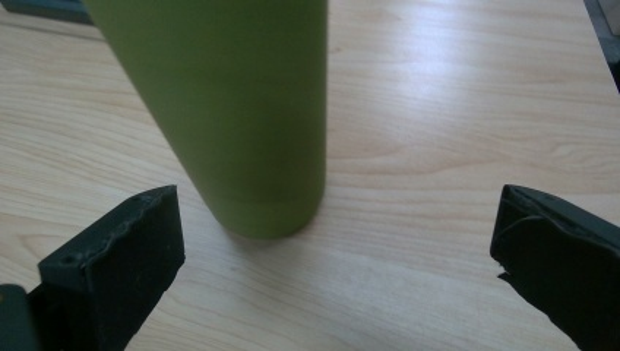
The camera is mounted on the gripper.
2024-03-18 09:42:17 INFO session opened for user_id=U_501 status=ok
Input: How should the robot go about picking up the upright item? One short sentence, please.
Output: Center the gripper on it, close gently around its sides and keep it upright while lifting.
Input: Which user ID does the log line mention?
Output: U_501
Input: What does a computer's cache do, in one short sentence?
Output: It keeps recently or frequently used data close at hand so it can be accessed faster.
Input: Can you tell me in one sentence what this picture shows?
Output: A green, smooth-sided object like a bottle or tumbler stands on a light wood-grain surface, with two dark gripper fingers at the lower corners.
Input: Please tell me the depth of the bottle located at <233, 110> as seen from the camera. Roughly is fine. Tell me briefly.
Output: Its depth is about 98 mm.
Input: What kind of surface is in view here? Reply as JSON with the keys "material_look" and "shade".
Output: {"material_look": "wood grain", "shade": "light"}
